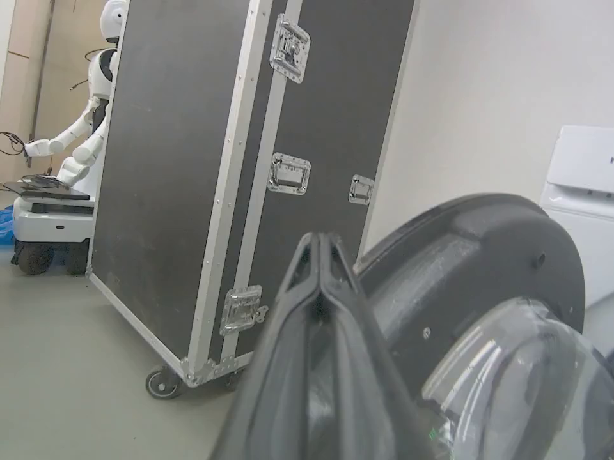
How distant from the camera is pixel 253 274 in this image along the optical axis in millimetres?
881

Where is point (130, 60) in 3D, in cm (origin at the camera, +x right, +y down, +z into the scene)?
(-62.6, -60.4, 110.8)

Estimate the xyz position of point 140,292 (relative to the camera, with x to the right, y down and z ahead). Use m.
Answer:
(-0.529, 0.202, 1.023)

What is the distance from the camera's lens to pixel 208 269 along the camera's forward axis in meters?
0.779

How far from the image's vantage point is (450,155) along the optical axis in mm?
1101

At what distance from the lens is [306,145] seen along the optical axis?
898mm

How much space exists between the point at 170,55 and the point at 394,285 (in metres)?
1.013

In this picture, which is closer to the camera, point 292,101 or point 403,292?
point 403,292

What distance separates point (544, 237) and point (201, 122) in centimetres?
77.5

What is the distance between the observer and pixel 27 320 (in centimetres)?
124.3

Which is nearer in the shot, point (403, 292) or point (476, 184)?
point (403, 292)

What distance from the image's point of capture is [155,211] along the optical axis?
96.0 cm

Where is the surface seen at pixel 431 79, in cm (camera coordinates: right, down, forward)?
(47.9, -58.0, 115.3)

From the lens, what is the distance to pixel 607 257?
395 mm

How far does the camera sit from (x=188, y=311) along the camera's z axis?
827mm

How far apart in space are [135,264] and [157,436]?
1.662 ft

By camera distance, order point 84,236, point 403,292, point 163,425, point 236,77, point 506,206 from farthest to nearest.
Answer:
point 84,236, point 163,425, point 236,77, point 506,206, point 403,292

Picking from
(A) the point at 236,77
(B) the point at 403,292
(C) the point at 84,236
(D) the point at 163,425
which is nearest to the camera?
(B) the point at 403,292

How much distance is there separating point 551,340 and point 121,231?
4.040 ft

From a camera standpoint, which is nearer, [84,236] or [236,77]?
[236,77]

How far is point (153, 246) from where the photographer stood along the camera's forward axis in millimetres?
963

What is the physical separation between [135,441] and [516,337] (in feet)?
3.093

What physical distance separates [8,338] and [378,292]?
1.457 metres
